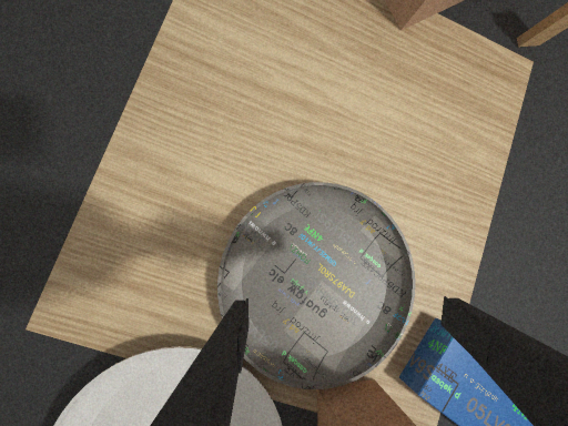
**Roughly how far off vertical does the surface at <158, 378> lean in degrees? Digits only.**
90

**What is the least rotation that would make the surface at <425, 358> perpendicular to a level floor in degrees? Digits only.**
0

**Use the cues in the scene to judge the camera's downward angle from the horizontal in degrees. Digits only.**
80

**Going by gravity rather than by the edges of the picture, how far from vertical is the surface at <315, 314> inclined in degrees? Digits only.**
90

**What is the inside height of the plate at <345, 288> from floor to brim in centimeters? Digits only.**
1.4

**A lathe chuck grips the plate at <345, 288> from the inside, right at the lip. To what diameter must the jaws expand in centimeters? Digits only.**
15.9

